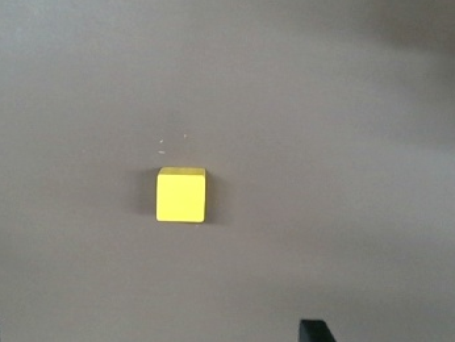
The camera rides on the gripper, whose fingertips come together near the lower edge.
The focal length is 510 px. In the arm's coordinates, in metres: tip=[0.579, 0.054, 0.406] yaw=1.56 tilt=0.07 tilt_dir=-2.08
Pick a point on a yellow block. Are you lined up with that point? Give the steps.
Yellow block: at (179, 183)
Going straight down, the gripper lands at: (194, 174)
Gap right in the picture ≈ -0.016 m
Gap up in the picture ≈ -0.008 m
Picture right, in the arm's axes = (cos(yaw), sin(yaw)) = (cos(1.56), sin(1.56)) = (0.011, 1.000)
Picture up, in the arm's axes = (-sin(yaw), cos(yaw)) = (-1.000, 0.011)
Move = gap right · picture right + gap up · picture up = -0.016 · (0.011, 1.000) + (-0.008) · (-1.000, 0.011) = (0.008, -0.016) m
Target = tip + move = (0.579, 0.054) + (0.008, -0.016) = (0.587, 0.038) m
Distance to move = √(0.008² + (-0.016)²) = 0.018 m
Lined up (within 0.02 m)? 0.018 < 0.02, so yes
